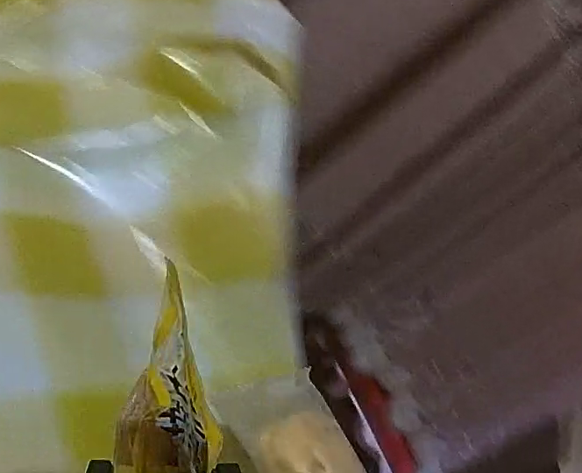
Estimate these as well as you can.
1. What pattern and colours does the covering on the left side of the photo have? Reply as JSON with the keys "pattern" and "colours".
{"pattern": "checked", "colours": ["yellow", "white"]}
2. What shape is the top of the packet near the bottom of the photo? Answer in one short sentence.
It narrows upwards to a thin point.
3. Which one is less deep in the scene, the yellow snack packet at x=166, y=434 or pixel x=362, y=215?
the yellow snack packet at x=166, y=434
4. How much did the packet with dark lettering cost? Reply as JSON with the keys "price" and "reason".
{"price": null, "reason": "The photo doesn't show what the packet cost, so I can't tell."}
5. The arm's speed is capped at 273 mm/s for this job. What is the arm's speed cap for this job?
273 mm/s
